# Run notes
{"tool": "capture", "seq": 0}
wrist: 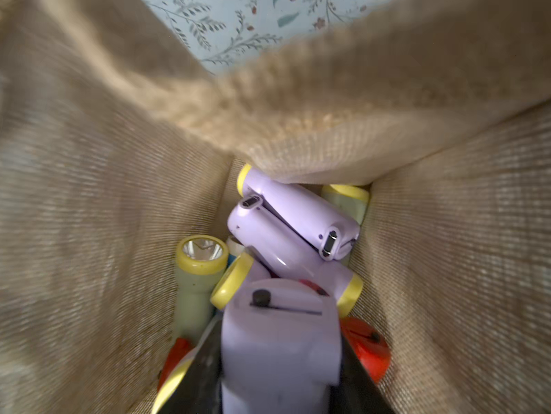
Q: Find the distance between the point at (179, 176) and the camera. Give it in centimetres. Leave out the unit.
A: 17.4
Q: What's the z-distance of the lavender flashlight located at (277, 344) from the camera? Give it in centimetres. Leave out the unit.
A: 6.9
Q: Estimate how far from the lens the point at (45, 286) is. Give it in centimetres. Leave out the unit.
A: 10.2
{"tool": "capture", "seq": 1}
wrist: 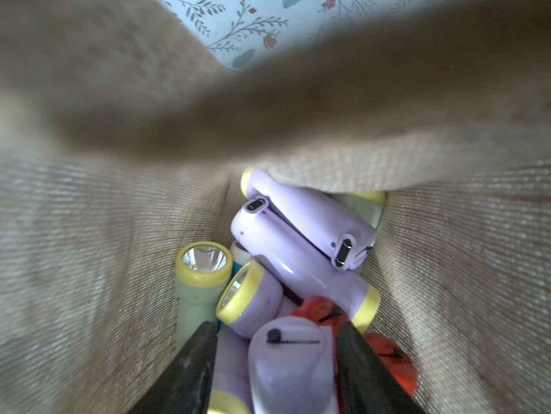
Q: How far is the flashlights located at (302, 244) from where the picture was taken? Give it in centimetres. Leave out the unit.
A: 16.9
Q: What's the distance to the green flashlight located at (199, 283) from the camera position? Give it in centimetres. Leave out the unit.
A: 17.7
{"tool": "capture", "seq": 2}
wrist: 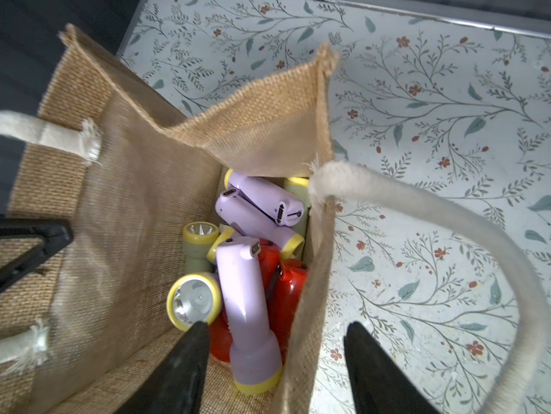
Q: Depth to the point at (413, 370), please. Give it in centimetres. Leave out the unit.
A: 28.5
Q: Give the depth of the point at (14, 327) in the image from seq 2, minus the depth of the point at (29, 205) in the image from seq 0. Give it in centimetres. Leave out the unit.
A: 6.0
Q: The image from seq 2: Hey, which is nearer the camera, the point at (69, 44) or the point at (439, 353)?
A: point at (69, 44)
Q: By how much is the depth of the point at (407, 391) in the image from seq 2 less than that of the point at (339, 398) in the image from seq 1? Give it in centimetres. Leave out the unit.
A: 2.4
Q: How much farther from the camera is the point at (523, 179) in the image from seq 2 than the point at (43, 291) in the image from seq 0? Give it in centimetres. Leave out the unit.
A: 18.4
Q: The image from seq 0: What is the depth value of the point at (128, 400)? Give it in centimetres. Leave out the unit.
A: 18.3
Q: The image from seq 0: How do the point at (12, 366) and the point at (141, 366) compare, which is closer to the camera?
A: point at (12, 366)
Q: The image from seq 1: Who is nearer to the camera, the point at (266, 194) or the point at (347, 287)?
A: point at (347, 287)
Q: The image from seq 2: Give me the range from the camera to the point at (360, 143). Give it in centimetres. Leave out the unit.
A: 33.8
